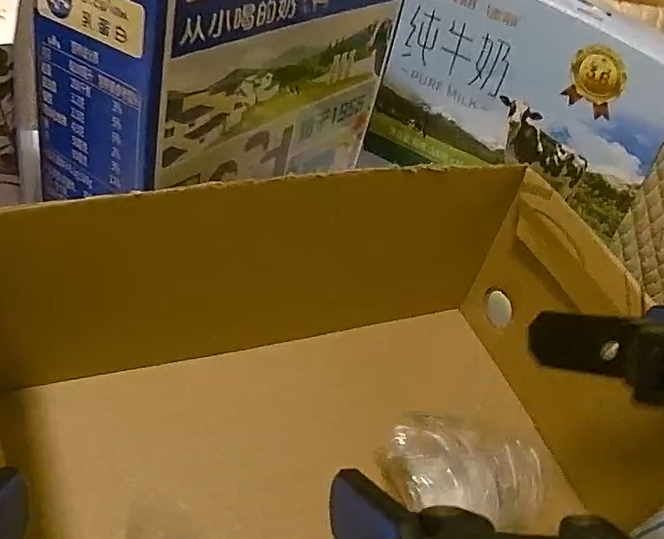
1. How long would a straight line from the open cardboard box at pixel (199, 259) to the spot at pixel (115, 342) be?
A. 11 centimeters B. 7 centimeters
B
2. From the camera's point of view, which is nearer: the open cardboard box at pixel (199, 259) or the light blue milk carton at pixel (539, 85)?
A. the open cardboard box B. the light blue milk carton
A
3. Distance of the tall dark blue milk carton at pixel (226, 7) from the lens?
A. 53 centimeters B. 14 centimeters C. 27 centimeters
C
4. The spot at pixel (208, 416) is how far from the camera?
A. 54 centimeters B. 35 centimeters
B
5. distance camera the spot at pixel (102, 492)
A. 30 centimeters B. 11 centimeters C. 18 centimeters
A
